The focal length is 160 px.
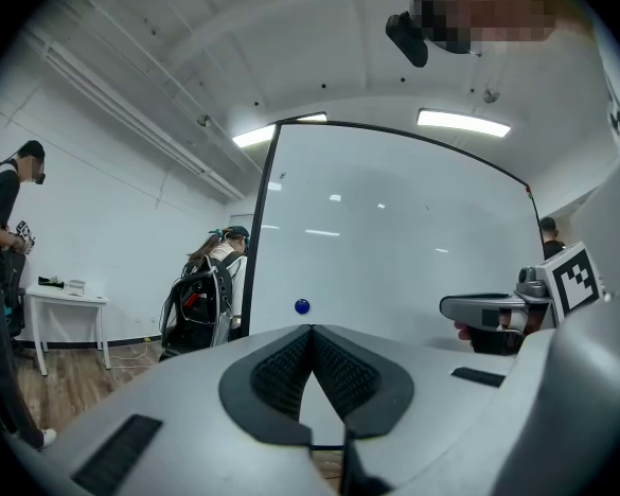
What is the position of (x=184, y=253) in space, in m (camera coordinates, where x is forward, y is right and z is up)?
(2.345, -2.125, -0.105)

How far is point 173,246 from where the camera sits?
2.131 metres

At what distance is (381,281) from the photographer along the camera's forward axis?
31.3 centimetres

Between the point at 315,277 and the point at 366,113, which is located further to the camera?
the point at 366,113

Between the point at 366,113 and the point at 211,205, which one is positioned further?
the point at 211,205

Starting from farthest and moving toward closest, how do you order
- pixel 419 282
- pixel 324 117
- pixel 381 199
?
pixel 324 117 → pixel 381 199 → pixel 419 282

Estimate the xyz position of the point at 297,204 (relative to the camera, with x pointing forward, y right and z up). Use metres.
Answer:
(0.356, -0.029, 0.100)

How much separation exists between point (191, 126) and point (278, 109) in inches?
56.86

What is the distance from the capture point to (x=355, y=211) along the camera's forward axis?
13.62 inches

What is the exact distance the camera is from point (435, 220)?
13.09 inches

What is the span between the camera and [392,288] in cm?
30.8

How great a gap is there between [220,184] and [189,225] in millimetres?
966

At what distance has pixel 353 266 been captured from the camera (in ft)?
1.057

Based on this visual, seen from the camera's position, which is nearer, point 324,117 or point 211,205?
point 324,117

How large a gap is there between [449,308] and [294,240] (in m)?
0.294

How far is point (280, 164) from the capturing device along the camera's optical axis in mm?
380

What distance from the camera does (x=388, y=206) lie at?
345 mm

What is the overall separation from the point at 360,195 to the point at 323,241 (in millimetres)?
142

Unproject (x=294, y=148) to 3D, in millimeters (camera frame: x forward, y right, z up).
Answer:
(389, -44, 267)

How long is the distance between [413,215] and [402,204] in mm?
40

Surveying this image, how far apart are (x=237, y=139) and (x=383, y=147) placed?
6.846 ft

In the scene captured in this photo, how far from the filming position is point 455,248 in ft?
1.036

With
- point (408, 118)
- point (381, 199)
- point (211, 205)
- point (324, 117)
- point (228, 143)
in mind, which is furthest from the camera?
point (211, 205)
